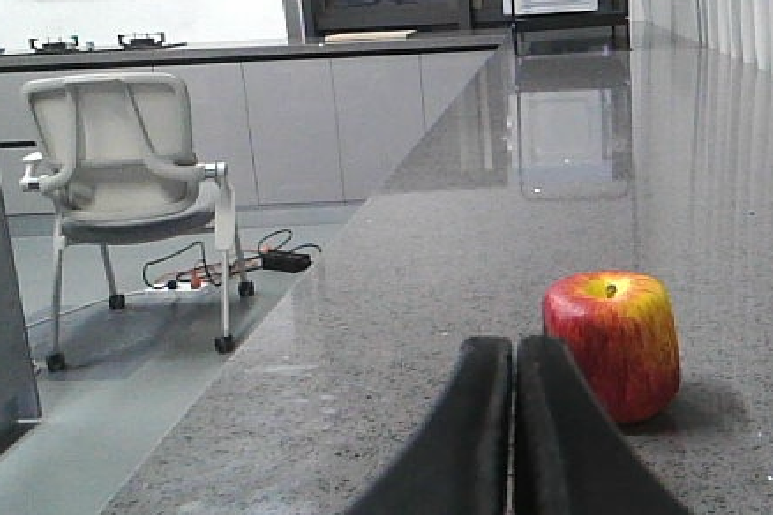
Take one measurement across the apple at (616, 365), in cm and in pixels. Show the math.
True size ≈ 7.8 cm
Endpoints: (600, 269), (626, 424)
Apparent size = √((626 − 600)² + (424 − 269)²) = 157 px
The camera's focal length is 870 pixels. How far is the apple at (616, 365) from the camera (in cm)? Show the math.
Depth = focal length × true size ÷ apparent size = 870 × 7.8 ÷ 157 = 43.2 cm
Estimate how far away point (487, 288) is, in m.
0.63
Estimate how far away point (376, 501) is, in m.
0.08
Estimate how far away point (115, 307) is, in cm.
317.0
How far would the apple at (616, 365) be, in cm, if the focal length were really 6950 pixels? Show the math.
Depth = focal length × true size ÷ apparent size = 6950 × 7.8 ÷ 157 = 345.3 cm
